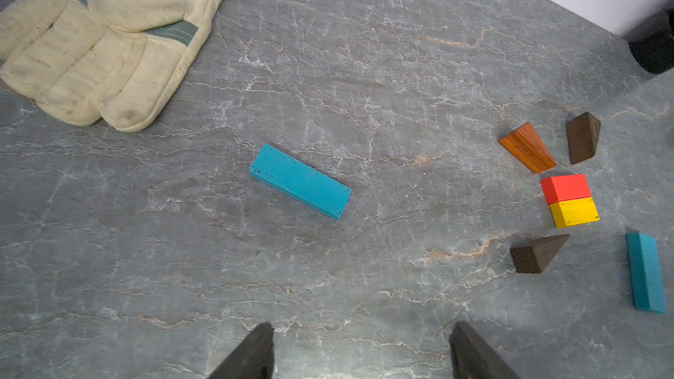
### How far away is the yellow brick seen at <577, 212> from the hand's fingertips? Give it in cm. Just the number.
34.3

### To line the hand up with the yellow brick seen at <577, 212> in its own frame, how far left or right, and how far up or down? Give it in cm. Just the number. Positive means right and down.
(26.9, 6.7)

